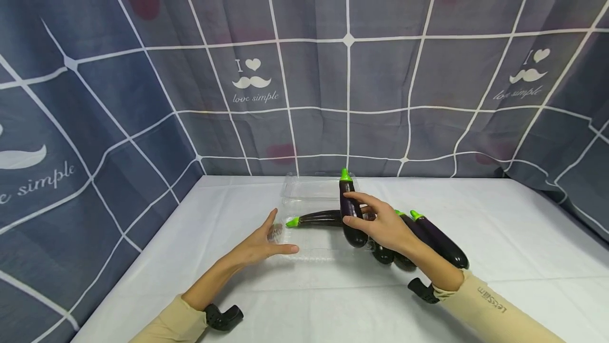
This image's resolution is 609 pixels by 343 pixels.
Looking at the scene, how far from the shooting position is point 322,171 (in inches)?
27.51

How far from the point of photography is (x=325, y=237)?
1.660 feet

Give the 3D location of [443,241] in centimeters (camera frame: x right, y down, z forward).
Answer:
(27.8, 15.8, 44.6)

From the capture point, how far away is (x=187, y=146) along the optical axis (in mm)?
656

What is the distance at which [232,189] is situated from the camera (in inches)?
25.79

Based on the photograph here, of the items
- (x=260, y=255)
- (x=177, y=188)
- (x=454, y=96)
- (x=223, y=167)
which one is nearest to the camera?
(x=260, y=255)

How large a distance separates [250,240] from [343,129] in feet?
1.24

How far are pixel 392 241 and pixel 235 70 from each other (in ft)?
1.68

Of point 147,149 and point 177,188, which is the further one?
point 177,188

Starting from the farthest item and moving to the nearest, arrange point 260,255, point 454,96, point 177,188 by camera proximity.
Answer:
point 177,188, point 454,96, point 260,255

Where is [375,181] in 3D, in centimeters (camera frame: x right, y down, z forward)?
(20.9, 3.3, 66.9)

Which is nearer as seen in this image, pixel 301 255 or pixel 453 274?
pixel 453 274

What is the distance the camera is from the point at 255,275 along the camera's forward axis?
43.7 cm

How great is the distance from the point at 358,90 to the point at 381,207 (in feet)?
0.99

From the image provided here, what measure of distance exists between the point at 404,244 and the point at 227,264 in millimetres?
284

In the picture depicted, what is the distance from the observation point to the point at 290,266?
450 millimetres

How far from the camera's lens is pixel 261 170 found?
70.4cm

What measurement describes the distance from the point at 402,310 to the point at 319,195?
0.33 meters

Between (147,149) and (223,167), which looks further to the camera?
(223,167)

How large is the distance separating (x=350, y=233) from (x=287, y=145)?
349 mm

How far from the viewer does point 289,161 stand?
680mm

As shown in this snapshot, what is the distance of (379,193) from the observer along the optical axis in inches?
24.54

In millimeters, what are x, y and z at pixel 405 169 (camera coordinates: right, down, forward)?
(294, -5, 655)
